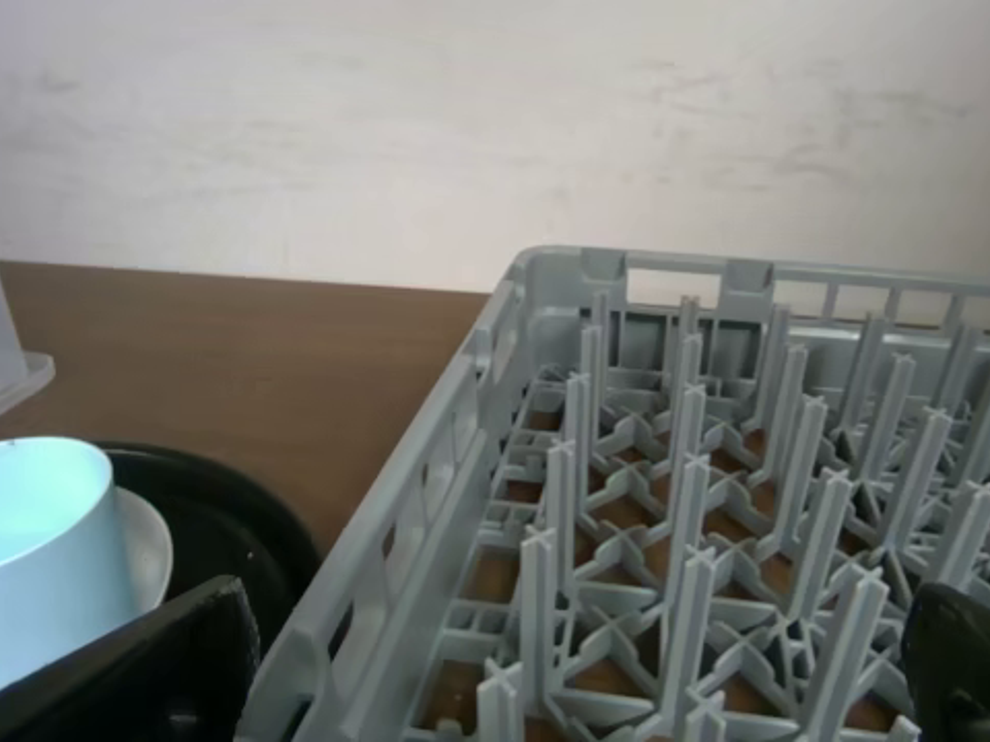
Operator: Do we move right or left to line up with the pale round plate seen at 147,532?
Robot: left
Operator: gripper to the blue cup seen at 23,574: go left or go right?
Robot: left
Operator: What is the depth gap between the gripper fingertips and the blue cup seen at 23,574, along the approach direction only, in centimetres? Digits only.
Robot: 9.1
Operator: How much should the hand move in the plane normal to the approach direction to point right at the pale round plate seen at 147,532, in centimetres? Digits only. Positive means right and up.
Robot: -19.9, -12.8
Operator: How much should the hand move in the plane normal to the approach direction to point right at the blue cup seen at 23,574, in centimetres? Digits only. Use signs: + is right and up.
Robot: -17.3, -7.5
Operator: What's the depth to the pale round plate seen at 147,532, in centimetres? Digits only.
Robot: 31.1
